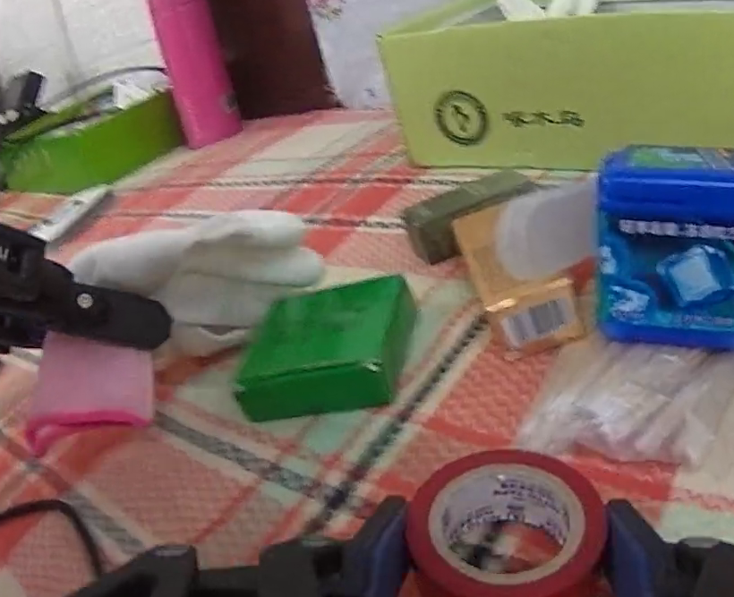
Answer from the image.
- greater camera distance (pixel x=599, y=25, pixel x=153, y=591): pixel x=599, y=25
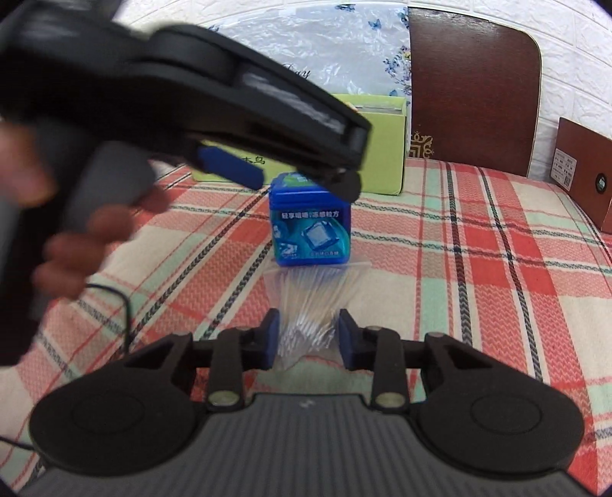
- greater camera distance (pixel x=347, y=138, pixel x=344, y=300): pixel x=344, y=300
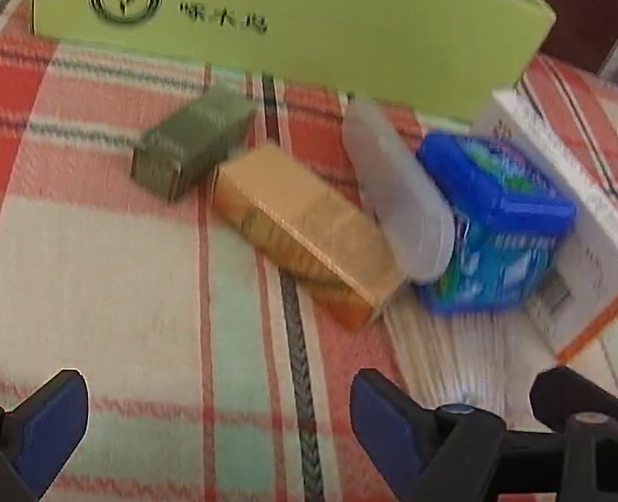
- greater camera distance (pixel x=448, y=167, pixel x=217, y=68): pixel x=217, y=68
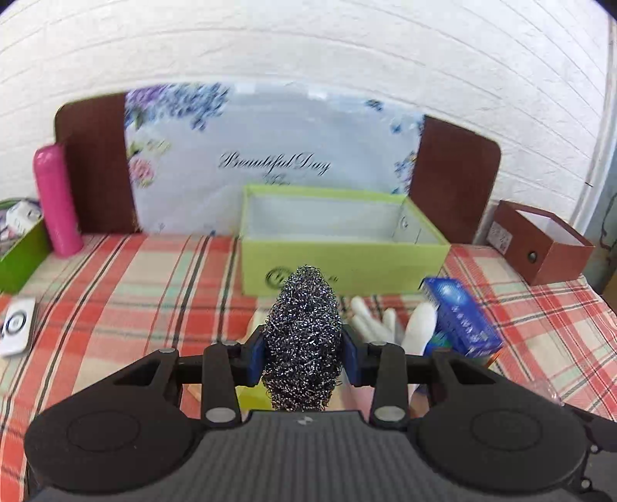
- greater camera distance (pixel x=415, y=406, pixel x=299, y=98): pixel x=299, y=98
